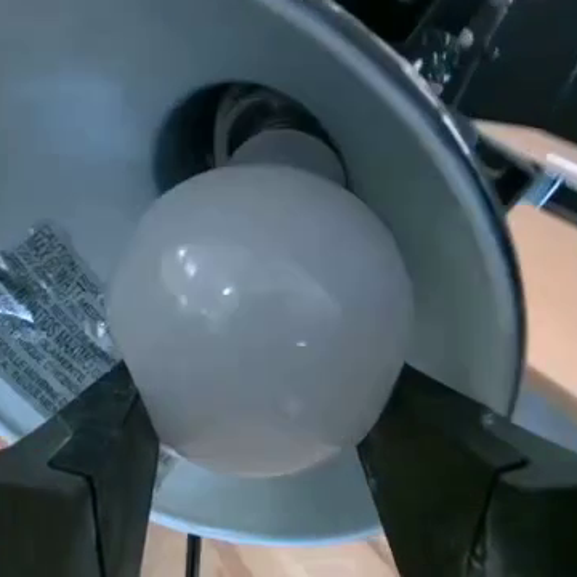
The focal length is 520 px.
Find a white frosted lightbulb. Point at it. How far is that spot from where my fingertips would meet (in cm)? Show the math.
Where the fingertips would meet: at (263, 373), depth ≈ 10.9 cm
White frosted lightbulb: at (260, 321), depth ≈ 7.5 cm
Ahead = object depth − fingertip depth = 7.5 − 10.9 = -3.4 cm
Right of the fingertips ≈ -0.4 cm
Down from the fingertips ≈ -1.3 cm
Distance = √(ahead² + right² + down²) = √((-3.4)² + (-0.4)² + (-1.3)²) = 3.7 cm
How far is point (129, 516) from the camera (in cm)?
7.5
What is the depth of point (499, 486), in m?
0.060
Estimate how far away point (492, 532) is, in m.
0.062
